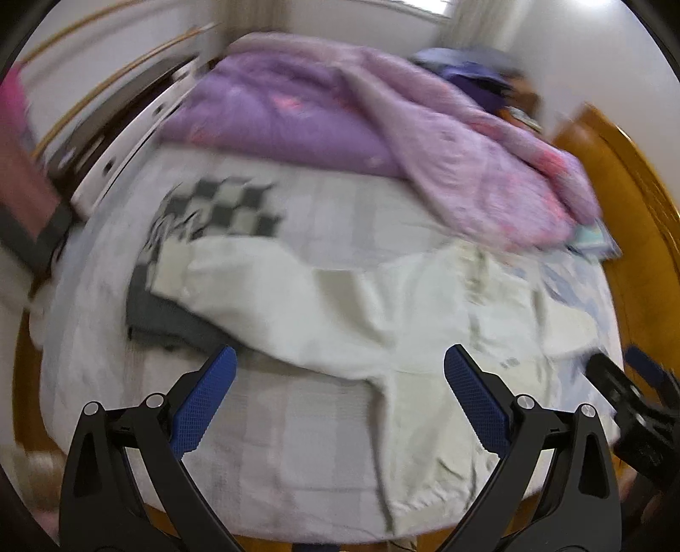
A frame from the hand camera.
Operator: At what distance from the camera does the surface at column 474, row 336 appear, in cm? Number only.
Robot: 52.8
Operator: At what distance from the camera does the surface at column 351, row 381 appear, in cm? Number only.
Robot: 44.4
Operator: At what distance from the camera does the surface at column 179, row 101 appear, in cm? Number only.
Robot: 137.7
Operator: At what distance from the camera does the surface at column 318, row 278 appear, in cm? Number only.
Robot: 52.4
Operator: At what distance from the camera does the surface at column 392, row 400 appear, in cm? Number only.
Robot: 43.8
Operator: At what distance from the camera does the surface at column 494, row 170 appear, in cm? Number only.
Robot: 67.1
